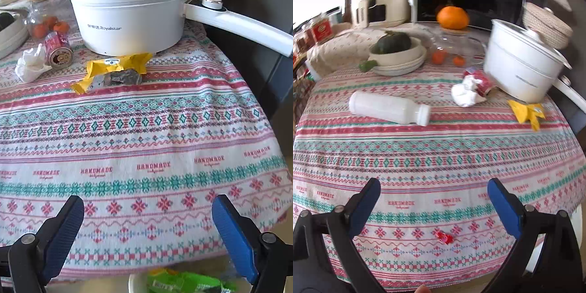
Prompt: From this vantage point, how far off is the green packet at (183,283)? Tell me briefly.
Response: About 25.0 cm.

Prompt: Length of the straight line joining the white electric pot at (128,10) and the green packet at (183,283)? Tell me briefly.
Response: Straight line: 41.7 cm.

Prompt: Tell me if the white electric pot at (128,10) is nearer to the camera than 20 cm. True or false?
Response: False

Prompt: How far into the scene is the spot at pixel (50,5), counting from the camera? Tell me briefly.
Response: Close to 33.6 cm.

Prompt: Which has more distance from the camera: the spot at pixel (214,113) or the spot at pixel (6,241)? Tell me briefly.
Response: The spot at pixel (214,113) is further.

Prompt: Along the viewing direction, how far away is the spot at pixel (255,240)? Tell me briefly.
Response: Estimated at 7.0 cm.

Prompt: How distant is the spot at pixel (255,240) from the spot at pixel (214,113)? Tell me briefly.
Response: It's about 23.0 cm.

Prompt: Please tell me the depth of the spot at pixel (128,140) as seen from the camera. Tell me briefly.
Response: Depth: 26.1 cm.

